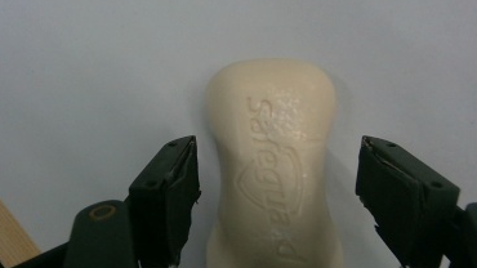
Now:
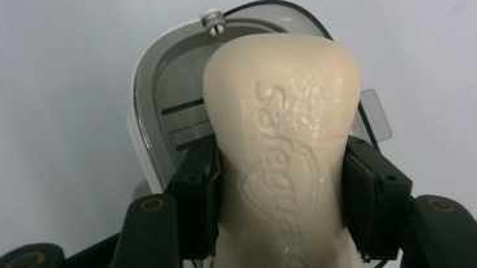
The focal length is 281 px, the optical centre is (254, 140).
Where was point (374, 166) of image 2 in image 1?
on the gripper
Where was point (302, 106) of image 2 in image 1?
moved
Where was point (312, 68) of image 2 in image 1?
moved
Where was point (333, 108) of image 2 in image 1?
moved
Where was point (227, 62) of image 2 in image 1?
moved
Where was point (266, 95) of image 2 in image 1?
moved
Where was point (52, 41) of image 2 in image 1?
out of view
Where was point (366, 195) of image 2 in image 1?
on the gripper
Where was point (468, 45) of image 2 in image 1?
out of view
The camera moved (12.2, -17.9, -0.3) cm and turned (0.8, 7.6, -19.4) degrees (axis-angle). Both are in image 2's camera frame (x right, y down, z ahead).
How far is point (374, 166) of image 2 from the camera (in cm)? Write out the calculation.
In image 1: it moves with the camera, so can't triangulate
Depth by eye ≈ 7.3 cm
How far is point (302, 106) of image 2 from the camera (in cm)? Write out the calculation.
In image 1: it moved, so can't triangulate
Depth by eye ≈ 6.7 cm
